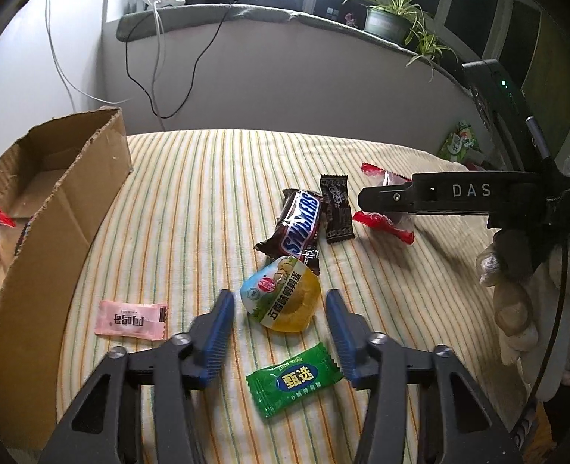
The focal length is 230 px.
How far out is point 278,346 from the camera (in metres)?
0.12

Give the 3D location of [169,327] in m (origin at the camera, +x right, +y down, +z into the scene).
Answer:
(-0.063, 0.052, 0.107)

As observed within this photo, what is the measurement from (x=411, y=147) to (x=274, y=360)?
88.8 cm

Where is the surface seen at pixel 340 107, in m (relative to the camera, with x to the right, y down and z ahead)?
(0.160, -0.357, 0.579)

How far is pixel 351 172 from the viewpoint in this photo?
0.784 ft

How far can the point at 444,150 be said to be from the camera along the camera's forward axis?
0.74 m

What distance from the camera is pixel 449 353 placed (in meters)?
0.06

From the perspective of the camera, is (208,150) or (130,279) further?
(208,150)

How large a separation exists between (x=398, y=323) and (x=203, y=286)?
130 millimetres

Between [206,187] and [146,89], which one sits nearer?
[206,187]

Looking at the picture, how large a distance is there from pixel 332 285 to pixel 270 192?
92 mm

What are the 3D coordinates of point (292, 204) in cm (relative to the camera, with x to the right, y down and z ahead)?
(0.5, -1.9, 16.4)

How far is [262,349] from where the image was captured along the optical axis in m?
0.11

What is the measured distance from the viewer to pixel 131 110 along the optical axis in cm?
43.9

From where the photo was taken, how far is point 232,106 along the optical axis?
0.52 m

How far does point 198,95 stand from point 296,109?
266 mm

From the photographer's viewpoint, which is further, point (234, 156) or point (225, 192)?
point (234, 156)

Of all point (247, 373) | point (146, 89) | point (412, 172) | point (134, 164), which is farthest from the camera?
point (146, 89)

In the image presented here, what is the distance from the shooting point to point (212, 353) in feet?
0.24

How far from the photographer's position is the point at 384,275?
161 mm

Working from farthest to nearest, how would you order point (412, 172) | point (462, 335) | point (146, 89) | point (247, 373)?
point (146, 89) → point (412, 172) → point (462, 335) → point (247, 373)

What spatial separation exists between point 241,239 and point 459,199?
0.14m

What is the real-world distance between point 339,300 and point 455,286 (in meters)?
0.14
